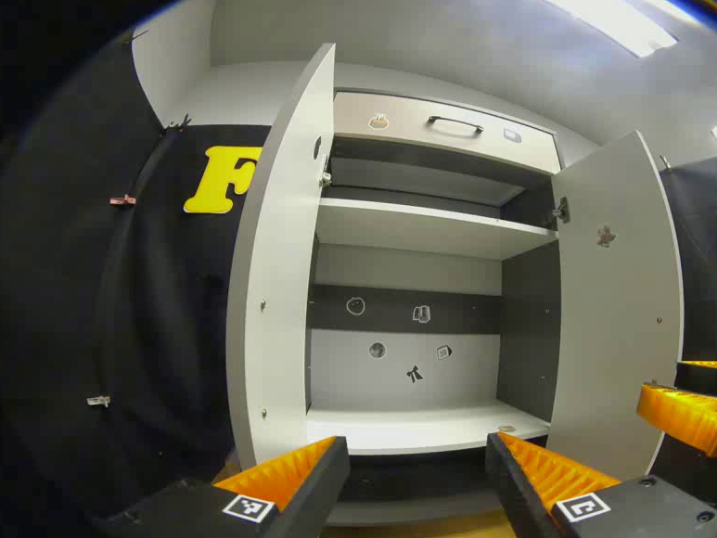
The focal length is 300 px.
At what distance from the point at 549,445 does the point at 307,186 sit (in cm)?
27.0

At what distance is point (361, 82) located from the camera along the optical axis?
0.719m

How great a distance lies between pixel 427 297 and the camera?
0.304m

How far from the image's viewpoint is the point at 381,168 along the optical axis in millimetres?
288

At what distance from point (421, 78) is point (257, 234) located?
946 millimetres

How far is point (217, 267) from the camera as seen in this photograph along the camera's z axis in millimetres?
431

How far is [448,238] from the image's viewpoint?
0.269m

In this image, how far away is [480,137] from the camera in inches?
9.49

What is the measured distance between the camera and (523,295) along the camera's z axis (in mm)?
261

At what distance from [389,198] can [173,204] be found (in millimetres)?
386

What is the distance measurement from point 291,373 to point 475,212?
11.80 inches

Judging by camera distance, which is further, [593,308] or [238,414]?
[593,308]

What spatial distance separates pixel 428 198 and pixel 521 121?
155 mm

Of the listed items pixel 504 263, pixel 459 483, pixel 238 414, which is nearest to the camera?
pixel 238 414

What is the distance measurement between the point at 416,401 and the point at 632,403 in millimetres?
210

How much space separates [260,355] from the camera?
9.3 centimetres

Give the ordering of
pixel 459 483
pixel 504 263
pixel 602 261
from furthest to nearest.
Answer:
1. pixel 504 263
2. pixel 459 483
3. pixel 602 261

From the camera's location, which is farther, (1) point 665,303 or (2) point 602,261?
(2) point 602,261

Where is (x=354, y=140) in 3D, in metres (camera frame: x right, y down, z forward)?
(-0.008, -0.130, 0.244)

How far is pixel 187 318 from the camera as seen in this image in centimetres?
39.7

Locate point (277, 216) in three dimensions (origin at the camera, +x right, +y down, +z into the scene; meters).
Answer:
(-0.031, -0.023, 0.110)

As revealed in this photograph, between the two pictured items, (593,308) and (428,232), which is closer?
(593,308)

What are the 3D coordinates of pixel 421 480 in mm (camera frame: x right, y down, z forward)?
(48, 223, 205)
